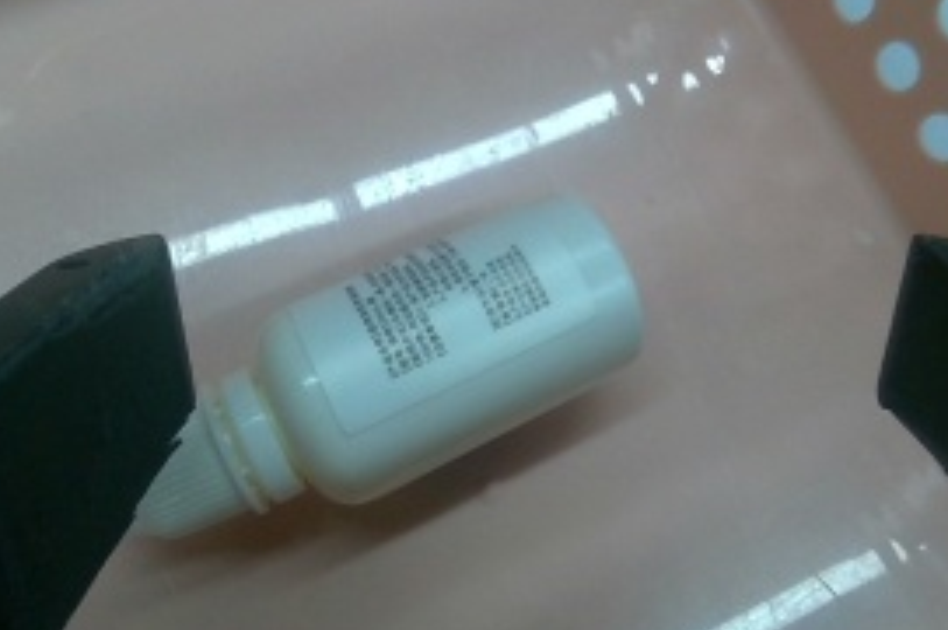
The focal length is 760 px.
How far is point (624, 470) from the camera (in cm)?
13.4
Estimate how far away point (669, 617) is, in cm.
13.0
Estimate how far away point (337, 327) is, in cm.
10.2
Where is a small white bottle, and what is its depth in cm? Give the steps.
Position in the image: (428, 355)
Edge pixels: (329, 289), (421, 474)
Apparent size = sqrt((421 - 329)^2 + (474 - 289)^2) = 207 px
Real size ≈ 2.9 cm
Depth = focal length * real size / apparent size = 760 * 2.9 / 207 = 10.6 cm
